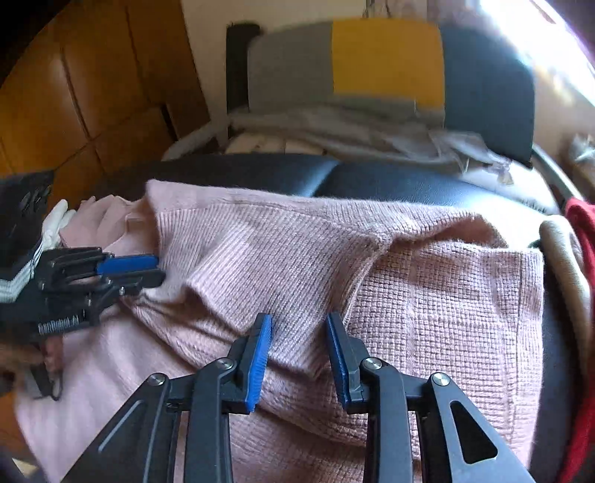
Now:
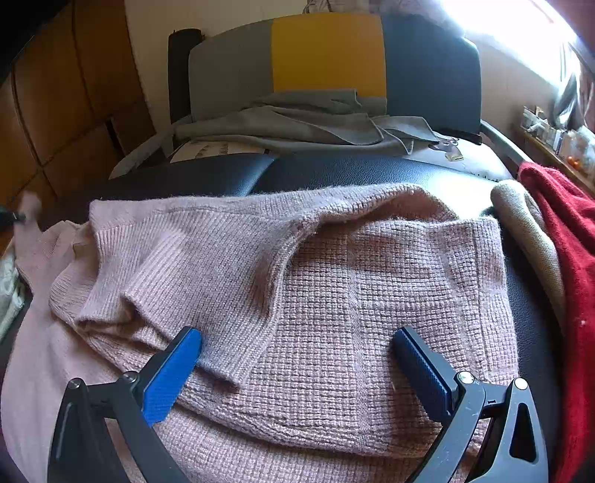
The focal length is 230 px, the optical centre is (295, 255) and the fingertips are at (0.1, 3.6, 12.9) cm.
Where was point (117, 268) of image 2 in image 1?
[177, 253]
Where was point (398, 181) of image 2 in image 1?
[458, 205]
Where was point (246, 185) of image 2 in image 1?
[308, 187]
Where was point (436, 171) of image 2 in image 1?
[490, 196]
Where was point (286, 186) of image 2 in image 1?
[351, 192]
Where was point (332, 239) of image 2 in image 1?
[398, 253]
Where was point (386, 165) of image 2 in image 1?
[444, 185]
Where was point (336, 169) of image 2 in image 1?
[396, 182]
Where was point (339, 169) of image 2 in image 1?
[399, 182]
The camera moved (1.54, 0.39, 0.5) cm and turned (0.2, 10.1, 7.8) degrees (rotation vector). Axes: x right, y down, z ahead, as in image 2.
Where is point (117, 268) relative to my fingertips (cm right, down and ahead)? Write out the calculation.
Match in image 1: (177, 253)
Lens distortion: too large to triangulate
Depth by eye ~ 13.7 cm
Right of the camera ~ -13.8 cm
Down from the camera ~ 1.0 cm
From the fingertips = (right, down, depth) - fingertips = (-13.8, 1.0, 13.7) - (0.1, 3.6, 12.9) = (-13.9, -2.6, 0.8) cm
Between the fingers? no
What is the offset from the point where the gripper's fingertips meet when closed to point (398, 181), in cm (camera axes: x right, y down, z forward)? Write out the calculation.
Match in image 1: (458, 205)
Lens distortion: too large to triangulate
Depth by eye ~ 23.4 cm
Right of the camera ~ 11.8 cm
Down from the camera ~ -8.4 cm
From the fingertips = (right, down, depth) - fingertips = (11.8, -8.4, 23.4) - (0.1, 3.6, 12.9) = (11.7, -12.0, 10.5) cm
Between the fingers? no
